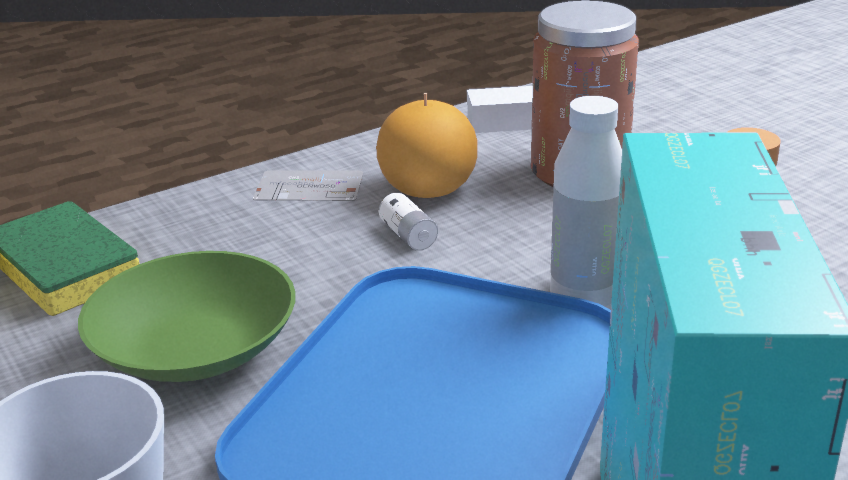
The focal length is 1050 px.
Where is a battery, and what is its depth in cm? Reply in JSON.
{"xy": [408, 221], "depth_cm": 77.6}
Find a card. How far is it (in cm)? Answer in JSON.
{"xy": [309, 186], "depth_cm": 88.1}
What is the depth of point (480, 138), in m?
0.956
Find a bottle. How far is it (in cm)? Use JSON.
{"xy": [586, 202], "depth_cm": 67.0}
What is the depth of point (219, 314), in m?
0.711
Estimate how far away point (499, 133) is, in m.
0.964
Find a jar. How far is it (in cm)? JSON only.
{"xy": [577, 68], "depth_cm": 80.1}
